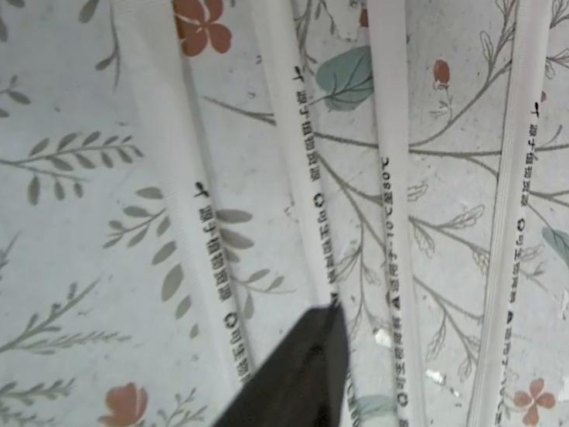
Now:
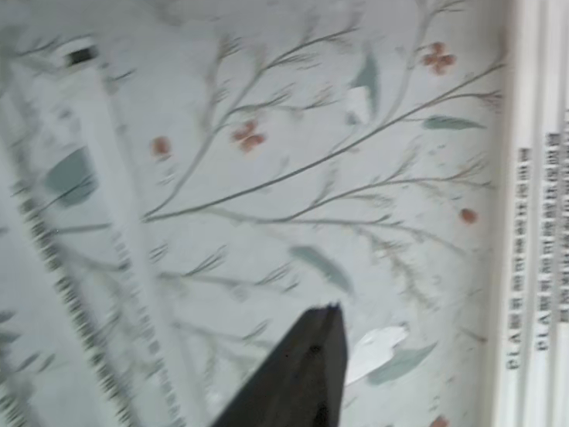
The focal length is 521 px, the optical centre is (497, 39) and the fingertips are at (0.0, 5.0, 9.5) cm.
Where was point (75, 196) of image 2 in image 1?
[344, 100]
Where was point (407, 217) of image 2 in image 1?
out of view
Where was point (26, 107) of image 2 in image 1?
out of view
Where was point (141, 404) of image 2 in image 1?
[358, 362]
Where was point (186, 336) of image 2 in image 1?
[421, 297]
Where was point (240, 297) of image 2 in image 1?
[483, 269]
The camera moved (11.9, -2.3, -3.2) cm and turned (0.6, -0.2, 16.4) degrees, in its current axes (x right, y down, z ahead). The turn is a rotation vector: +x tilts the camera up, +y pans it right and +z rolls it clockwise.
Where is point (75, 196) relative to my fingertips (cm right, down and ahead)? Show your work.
Match in image 1: (344, 100)
Lens distortion: small
With the camera's turn undone = (344, 100) rotated by (-0.6, 0.2, -16.4) degrees = (370, 146)
Disparity in x = 370 - 75 = 295 px
Pixels from centre = 370 - 497 = -127 px
Depth = (focal length * move right - pixels from centre * move ahead) / disparity = (521 * 11.9 - (-127) * (-3.2)) / 295 = (6199.9 - 406.4) / 295 = 5793.5 / 295 = 19.6 cm
Right of the camera: about -15.9 cm
Down from the camera: about 5.6 cm
Offset = (right, down, depth) - fingertips = (-15.9, 5.6, 19.6) - (0.0, 5.0, 9.5) = (-15.9, 0.6, 10.1) cm
Would closing now pinch that exact spot? no
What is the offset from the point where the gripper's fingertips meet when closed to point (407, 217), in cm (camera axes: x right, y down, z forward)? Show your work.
Match in image 1: out of view, so can't triangulate
Estimated depth: about 22.7 cm
Right of the camera: about -3.9 cm
Down from the camera: about 7.3 cm
Offset = (right, down, depth) - fingertips = (-3.9, 7.3, 22.7) - (0.0, 5.0, 9.5) = (-3.9, 2.3, 13.2) cm
Would closing now pinch that exact spot? no
